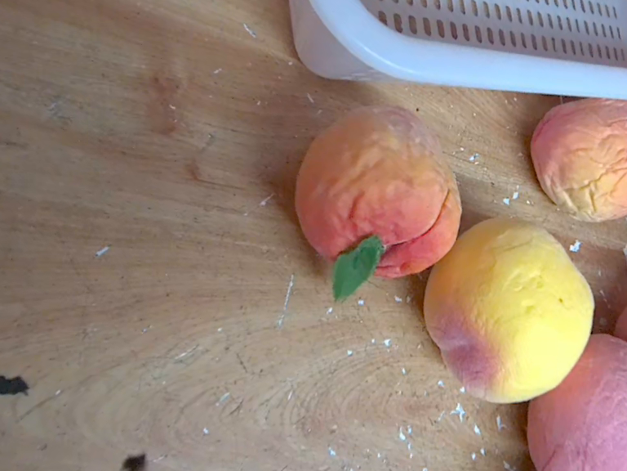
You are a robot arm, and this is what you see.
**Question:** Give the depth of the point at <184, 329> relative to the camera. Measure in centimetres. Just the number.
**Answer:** 23.9

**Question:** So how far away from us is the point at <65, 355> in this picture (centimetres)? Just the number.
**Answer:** 22.4

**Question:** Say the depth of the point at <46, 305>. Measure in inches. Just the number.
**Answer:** 8.8

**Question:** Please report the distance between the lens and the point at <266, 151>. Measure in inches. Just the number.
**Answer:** 10.3

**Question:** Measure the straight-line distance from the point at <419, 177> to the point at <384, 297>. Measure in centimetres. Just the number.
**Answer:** 8.1

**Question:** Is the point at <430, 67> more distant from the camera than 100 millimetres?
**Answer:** Yes.

